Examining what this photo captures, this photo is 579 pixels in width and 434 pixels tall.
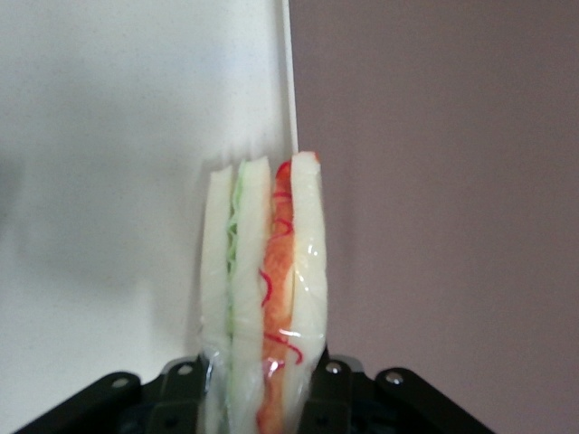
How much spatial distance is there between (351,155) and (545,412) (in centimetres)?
26.3

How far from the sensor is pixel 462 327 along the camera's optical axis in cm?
24.4

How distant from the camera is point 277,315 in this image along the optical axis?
4.54 inches

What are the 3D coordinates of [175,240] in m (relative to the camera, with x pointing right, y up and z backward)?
(-0.062, -0.012, -0.183)

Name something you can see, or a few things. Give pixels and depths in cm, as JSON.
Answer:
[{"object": "sandwich", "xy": [264, 297], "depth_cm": 11.7}]

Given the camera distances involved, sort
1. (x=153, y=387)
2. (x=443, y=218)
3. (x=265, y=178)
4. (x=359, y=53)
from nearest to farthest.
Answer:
(x=153, y=387) → (x=265, y=178) → (x=359, y=53) → (x=443, y=218)

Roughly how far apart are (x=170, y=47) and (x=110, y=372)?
0.556 feet

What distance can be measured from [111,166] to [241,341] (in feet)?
0.373

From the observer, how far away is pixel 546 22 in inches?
9.25

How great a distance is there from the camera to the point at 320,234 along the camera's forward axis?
13.0 centimetres

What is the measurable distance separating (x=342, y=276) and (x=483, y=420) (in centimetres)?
16.8

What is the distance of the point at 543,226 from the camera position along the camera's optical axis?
0.833 ft

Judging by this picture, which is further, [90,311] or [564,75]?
[564,75]

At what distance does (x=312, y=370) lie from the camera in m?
0.110

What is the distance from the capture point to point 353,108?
204 mm

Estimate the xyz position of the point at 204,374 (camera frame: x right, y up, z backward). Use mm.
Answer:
(-28, -49, -108)

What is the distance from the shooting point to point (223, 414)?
0.109 metres
